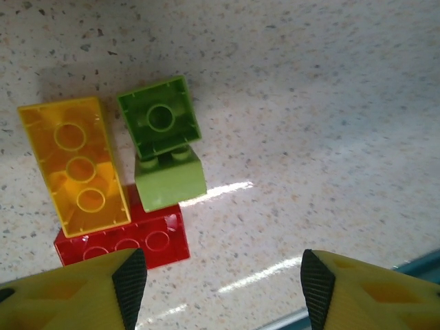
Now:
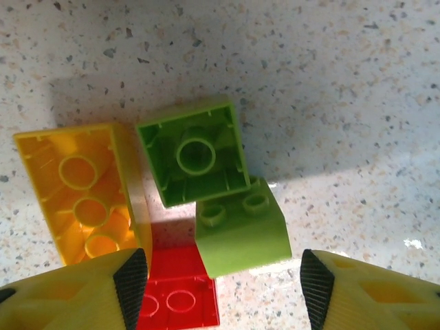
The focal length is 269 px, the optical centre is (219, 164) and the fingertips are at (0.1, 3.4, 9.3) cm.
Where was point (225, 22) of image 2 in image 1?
[171, 24]
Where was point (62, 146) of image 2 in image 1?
[57, 115]
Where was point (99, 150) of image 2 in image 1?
[86, 118]
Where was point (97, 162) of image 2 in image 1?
[85, 128]
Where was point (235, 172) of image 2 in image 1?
[189, 130]
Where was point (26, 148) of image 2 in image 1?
[27, 118]
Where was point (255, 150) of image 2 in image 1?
[203, 119]
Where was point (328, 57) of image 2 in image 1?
[246, 47]
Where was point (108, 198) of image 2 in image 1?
[94, 156]
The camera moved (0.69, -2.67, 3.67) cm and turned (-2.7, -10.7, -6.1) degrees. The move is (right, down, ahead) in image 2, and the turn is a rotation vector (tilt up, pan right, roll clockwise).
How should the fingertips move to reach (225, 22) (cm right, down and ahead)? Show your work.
Match in image 1: (171, 24)
Lens distortion: small
With the camera's turn undone = (171, 24) rotated by (2.7, 10.7, 6.1) degrees = (237, 7)
Shift in y = 7 - 22 = -15 px
Pixels from centre = 7 - 164 = -157 px
Depth = (focal length * move down - pixels from centre * move ahead) / shift = (269 * (-2.67) - (-157) * 3.67) / (-15) = (-718.23 - (-576.19)) / (-15) = -142.04 / (-15) = 9.5 cm
Right of the camera = (x - centre x) * depth / focal length = (225 - 219) * 9.5 / 269 = 0.2 cm
Down from the camera = (y - centre y) * depth / focal length = (22 - 164) * 9.5 / 269 = -5.0 cm
Offset = (right, down, depth) - fingertips = (0.2, -5.0, 9.5) - (0.1, 3.4, 9.3) = (0.1, -8.4, 0.2) cm
Between the fingers? no
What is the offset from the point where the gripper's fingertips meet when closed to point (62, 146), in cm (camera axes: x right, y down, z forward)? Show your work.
Match in image 1: (57, 115)
Lens distortion: small
With the camera's turn undone = (57, 115) rotated by (2.7, 10.7, 6.1) degrees = (124, 93)
Shift in x = 124 - 62 = 62 px
Pixels from centre = 124 - 219 = -95 px
Depth = (focal length * move right - pixels from centre * move ahead) / shift = (269 * 0.69 - (-95) * 3.67) / 62 = (185.61 - (-348.65)) / 62 = 534.26 / 62 = 8.6 cm
Right of the camera = (x - centre x) * depth / focal length = (62 - 219) * 8.6 / 269 = -5.0 cm
Down from the camera = (y - centre y) * depth / focal length = (146 - 164) * 8.6 / 269 = -0.6 cm
Offset = (right, down, depth) - fingertips = (-5.0, -0.6, 8.6) - (0.1, 3.4, 9.3) = (-5.1, -4.0, -0.7) cm
Between the fingers? no
